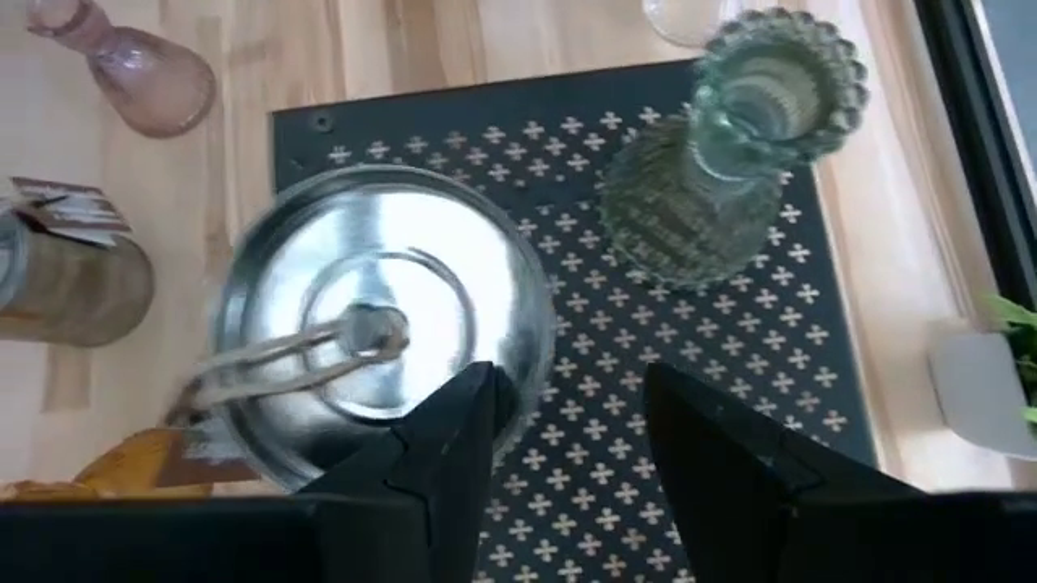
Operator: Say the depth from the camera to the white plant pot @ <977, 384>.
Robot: 0.285 m.
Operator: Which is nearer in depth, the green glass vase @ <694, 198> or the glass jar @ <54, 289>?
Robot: The green glass vase.
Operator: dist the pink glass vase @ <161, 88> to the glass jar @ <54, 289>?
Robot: 0.149 m.
